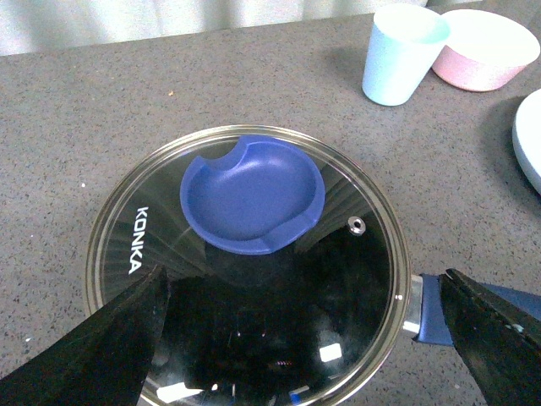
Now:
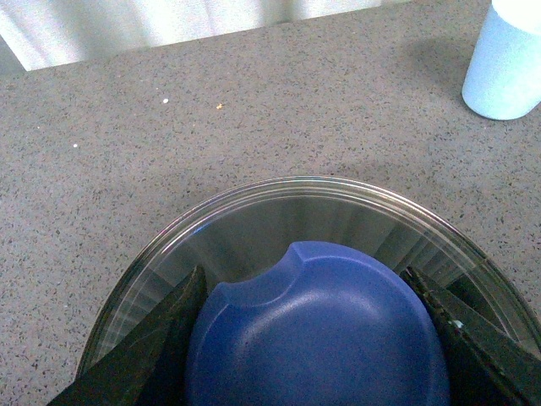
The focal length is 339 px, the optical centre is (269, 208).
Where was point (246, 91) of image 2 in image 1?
[193, 82]
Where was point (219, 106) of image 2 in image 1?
[171, 93]
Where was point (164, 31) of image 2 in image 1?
[115, 31]
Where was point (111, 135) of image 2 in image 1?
[71, 116]
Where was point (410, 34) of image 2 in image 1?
[324, 43]
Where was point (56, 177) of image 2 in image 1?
[20, 150]
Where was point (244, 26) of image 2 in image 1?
[189, 30]
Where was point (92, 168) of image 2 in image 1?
[56, 142]
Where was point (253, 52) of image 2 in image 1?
[197, 52]
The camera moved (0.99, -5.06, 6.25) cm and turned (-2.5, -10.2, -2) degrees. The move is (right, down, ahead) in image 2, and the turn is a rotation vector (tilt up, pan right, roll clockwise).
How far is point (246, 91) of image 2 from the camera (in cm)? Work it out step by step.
Match in image 1: (193, 82)
Lens distortion: small
Corrected for the turn = (193, 82) rotated by (2.5, 10.2, 2) degrees = (258, 66)
Shift in y = 66 - 91 = -25 px
Pixels from centre = 66 - 208 = -142 px
Depth = (focal length · move down - pixels from centre · move ahead) / shift = (339 · (-5.06) - (-142) · 6.25) / (-25) = (-1715.34 - (-887.5)) / (-25) = -827.84 / (-25) = 33.1 cm
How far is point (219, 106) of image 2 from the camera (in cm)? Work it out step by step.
Match in image 1: (171, 93)
Lens distortion: small
Corrected for the turn = (171, 93) rotated by (2.5, 10.2, 2) degrees = (237, 78)
Shift in y = 78 - 106 = -28 px
Pixels from centre = 78 - 208 = -130 px
Depth = (focal length · move down - pixels from centre · move ahead) / shift = (339 · (-5.06) - (-130) · 6.25) / (-28) = (-1715.34 - (-812.5)) / (-28) = -902.84 / (-28) = 32.2 cm
